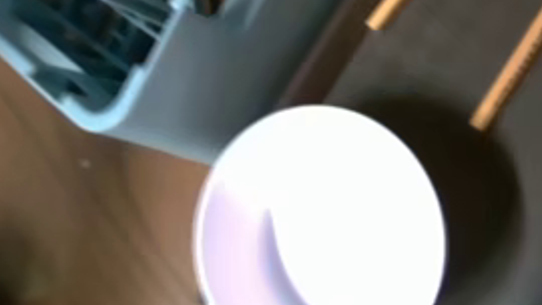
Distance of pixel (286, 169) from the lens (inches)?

12.8 in

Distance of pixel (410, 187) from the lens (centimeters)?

27.9 cm

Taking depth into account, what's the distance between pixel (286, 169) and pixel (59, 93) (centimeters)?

11.9 cm

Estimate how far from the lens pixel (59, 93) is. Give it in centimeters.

31.9 cm

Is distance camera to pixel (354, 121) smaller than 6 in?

no

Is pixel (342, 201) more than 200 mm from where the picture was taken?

yes

